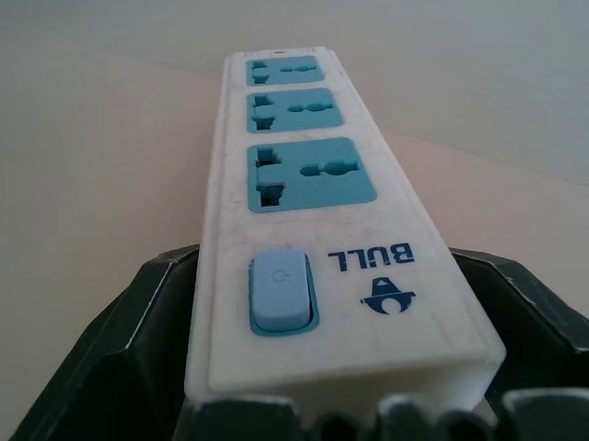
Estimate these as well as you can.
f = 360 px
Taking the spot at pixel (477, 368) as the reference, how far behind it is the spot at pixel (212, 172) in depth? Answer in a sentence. The spot at pixel (212, 172) is farther from the camera than the spot at pixel (477, 368) by 3.7 cm.
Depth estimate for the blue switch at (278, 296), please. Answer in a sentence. From where the picture was taken, the blue switch at (278, 296) is about 6.5 cm away.
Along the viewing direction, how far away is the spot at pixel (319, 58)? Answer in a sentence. From where the picture was taken, the spot at pixel (319, 58) is about 15.7 cm away.
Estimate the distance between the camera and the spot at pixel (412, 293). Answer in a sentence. The spot at pixel (412, 293) has a depth from the camera of 6.7 cm.
